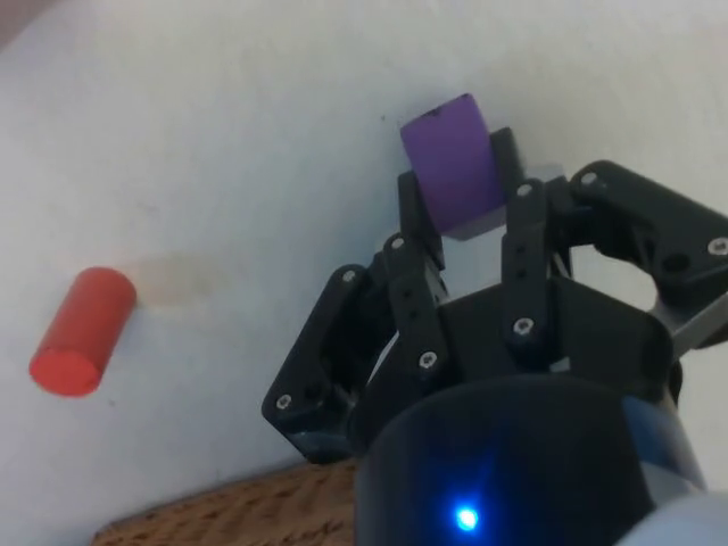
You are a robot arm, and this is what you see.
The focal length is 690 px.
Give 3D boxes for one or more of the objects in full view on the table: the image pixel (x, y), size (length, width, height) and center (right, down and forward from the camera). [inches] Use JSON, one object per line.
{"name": "red cylinder", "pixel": [72, 358], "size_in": [1.1, 1.0, 2.3], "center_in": [-4.8, 0.9, 12.3]}

